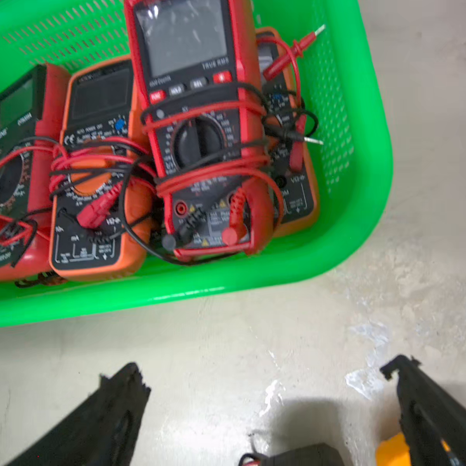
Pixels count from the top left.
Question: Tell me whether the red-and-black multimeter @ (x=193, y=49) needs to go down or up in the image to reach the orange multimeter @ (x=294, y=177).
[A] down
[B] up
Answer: [A] down

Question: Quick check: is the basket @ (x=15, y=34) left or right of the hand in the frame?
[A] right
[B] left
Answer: [B] left

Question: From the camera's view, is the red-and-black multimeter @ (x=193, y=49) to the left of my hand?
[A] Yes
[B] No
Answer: [A] Yes

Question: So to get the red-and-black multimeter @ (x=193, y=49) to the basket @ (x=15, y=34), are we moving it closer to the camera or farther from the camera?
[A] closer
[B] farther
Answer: [B] farther

